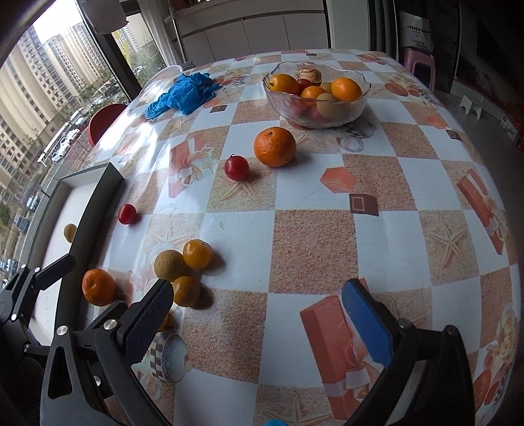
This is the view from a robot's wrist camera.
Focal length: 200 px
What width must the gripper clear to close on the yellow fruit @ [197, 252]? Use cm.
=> I'd say 2.2 centimeters.
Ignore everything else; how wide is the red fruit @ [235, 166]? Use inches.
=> The red fruit @ [235, 166]: about 0.9 inches.
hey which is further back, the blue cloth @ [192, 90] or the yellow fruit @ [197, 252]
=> Probably the blue cloth.
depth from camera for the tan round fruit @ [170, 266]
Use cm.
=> That's 13.5 centimeters.
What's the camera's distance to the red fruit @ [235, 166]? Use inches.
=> Estimated at 6.8 inches.
